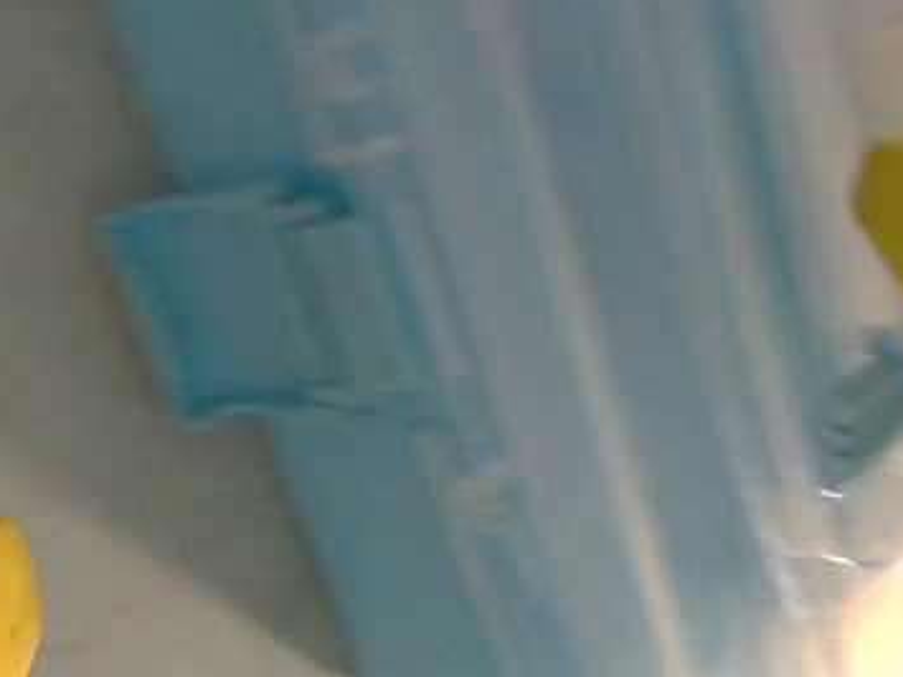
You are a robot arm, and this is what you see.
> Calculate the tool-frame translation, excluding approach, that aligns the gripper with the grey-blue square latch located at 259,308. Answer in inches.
Shift 1.8 inches to the left and 1.0 inches down.
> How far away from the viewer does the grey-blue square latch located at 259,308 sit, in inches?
Looks like 7.2 inches.
